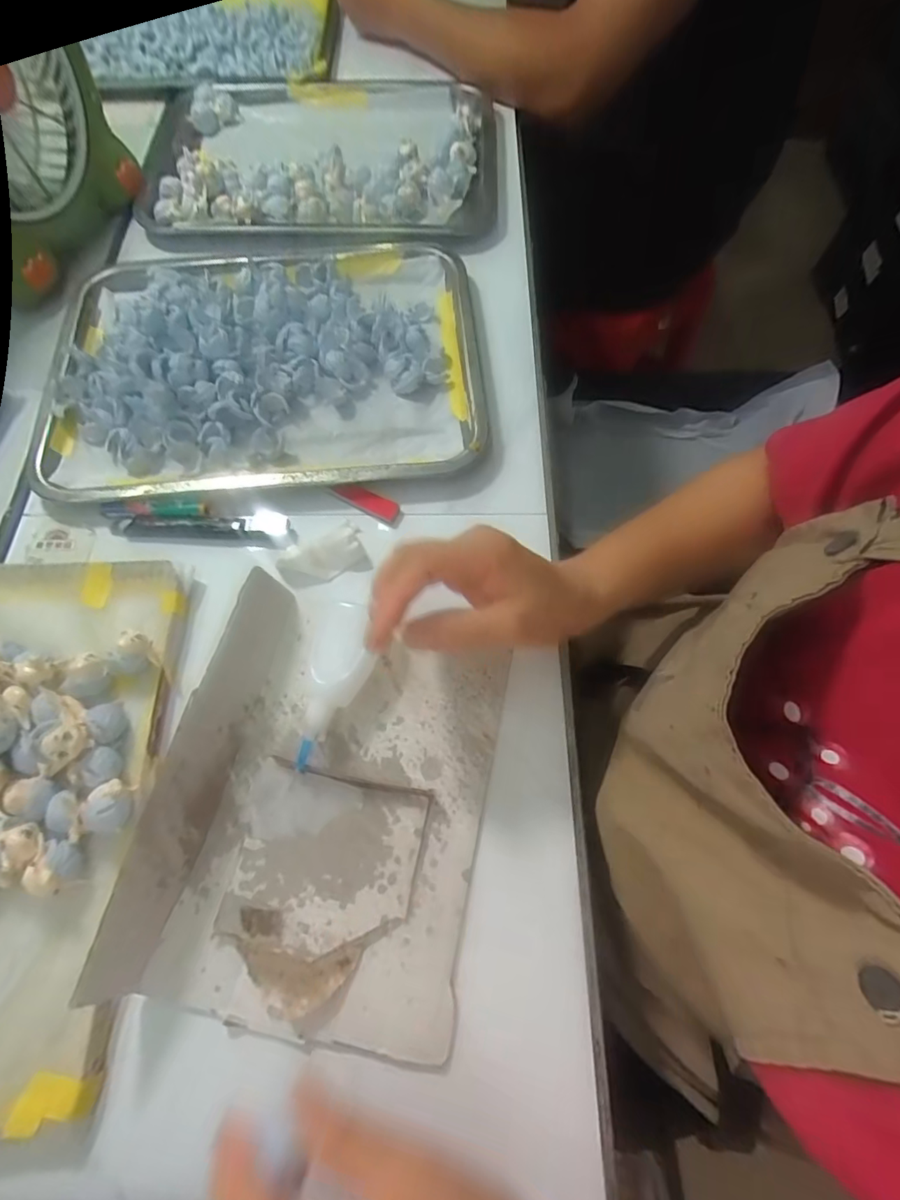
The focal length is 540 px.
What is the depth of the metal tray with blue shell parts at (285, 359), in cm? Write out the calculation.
Opposite edges: (43, 391), (479, 356)
Real span ≈ 36.2 cm
Span in pixels = √((479 - 43)² + (391 - 356)²) = 437 px
Depth = focal length · real span / span in pixels = 540 · 36.2 / 437 = 44.7 cm
